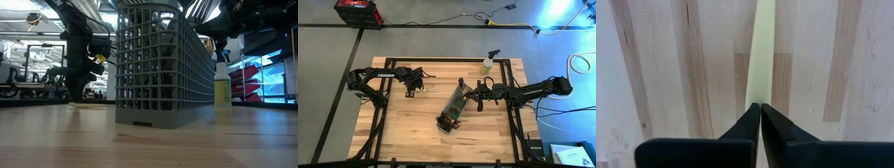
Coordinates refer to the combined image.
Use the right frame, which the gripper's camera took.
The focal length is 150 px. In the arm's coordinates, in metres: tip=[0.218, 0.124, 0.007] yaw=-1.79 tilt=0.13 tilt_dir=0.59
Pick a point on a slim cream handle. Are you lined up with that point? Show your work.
Slim cream handle: pixel (762, 61)
Spot straight below the gripper: (760, 103)
Error right in the picture ~ 0.000 m
Error up in the picture ~ 0.036 m
Picture right, in the arm's axes = (cos(yaw), sin(yaw)) = (cos(-1.79), sin(-1.79)) = (-0.217, -0.976)
Picture up, in the arm's axes = (-sin(yaw), cos(yaw)) = (0.976, -0.217)
Move = error right * picture right + error up * picture up = 0.000 * (-0.217, -0.976) + 0.036 * (0.976, -0.217) = (0.035, -0.008) m
Goal = tip + move = (0.218, 0.124) + (0.035, -0.008) = (0.253, 0.116) m
Length of the move = sqrt(0.035**2 + (-0.008)**2) = 0.036 m
Lined up (within 0.02 m)? 0.036 >= 0.02, so no
